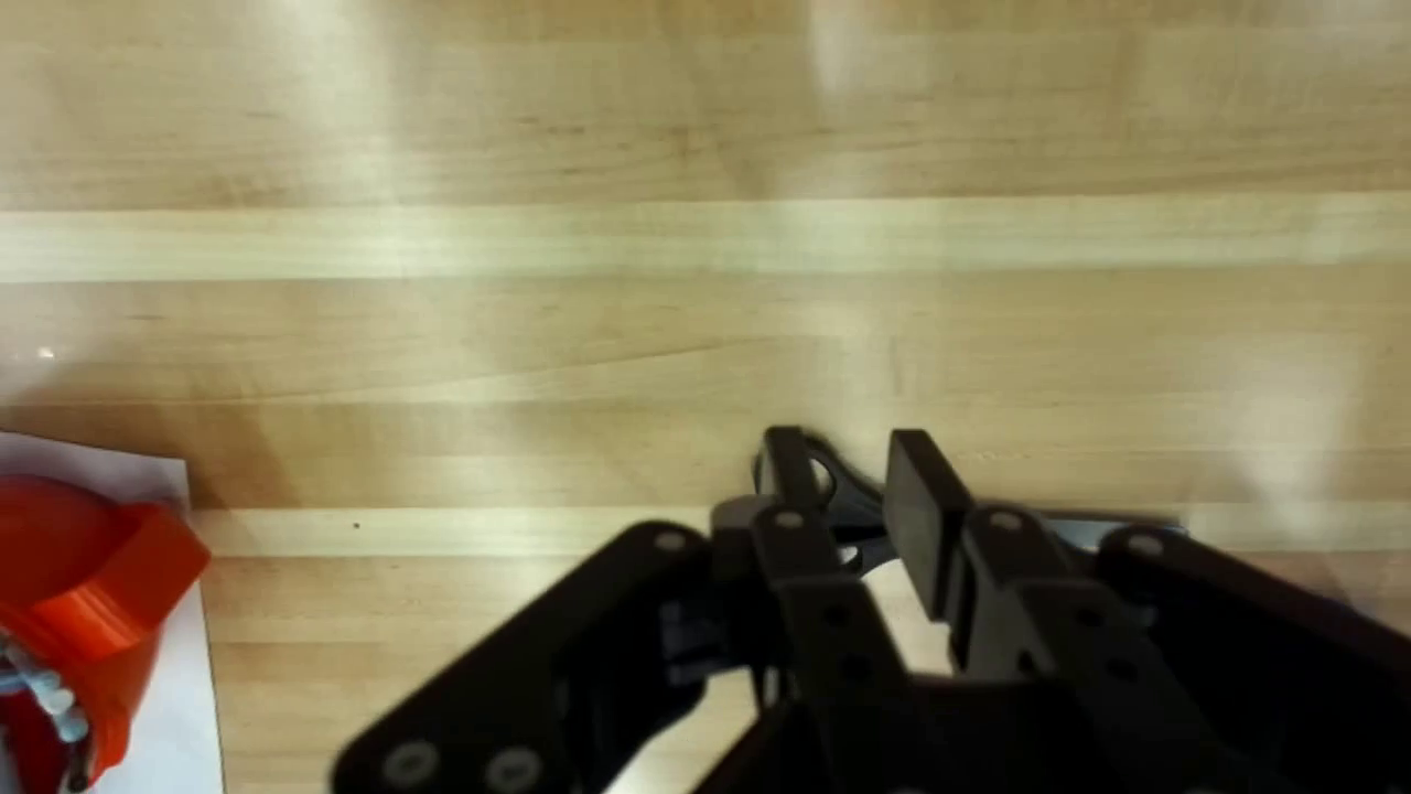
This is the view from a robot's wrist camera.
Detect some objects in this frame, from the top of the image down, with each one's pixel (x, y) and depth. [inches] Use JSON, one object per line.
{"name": "orange plastic container", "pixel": [89, 582], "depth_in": 11.2}
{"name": "white paper sheet", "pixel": [174, 748], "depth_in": 16.8}

